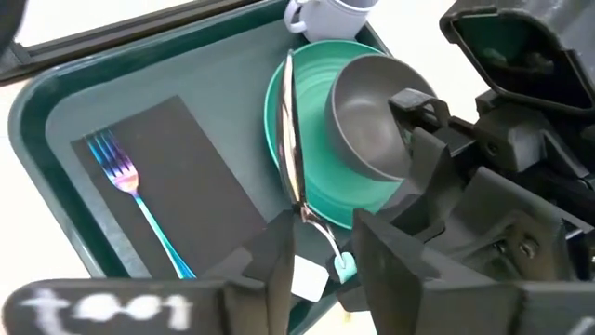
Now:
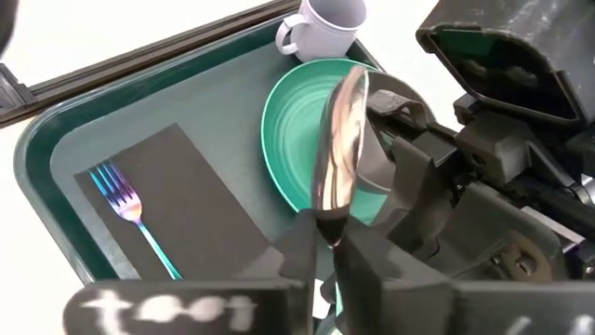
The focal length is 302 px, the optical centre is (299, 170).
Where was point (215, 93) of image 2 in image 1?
[219, 68]
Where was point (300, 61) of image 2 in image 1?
[308, 41]
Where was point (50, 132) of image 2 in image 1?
[47, 95]
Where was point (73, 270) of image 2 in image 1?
[68, 239]
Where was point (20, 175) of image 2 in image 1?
[15, 138]
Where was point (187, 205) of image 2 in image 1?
[185, 180]
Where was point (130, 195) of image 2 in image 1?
[127, 166]
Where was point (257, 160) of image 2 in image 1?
[259, 138]
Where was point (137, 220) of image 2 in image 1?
[133, 191]
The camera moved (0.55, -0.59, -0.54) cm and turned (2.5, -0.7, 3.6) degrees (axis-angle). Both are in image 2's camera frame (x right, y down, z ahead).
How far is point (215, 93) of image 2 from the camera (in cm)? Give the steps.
Same point in image 1: (219, 68)
Lens distortion: small
Without the rotation = (219, 68) rotated by (-2.5, 0.7, -3.6) degrees = (218, 88)
Shift in y = 88 - 93 = -5 px, too small to triangulate
Estimated depth ~ 37.6 cm
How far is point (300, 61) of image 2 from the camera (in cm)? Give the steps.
Same point in image 1: (308, 41)
Lens distortion: small
Without the rotation = (308, 41) rotated by (-2.5, 0.7, -3.6) degrees = (304, 56)
Shift in y = 56 - 61 = -5 px, too small to triangulate
Estimated depth ~ 42.5 cm
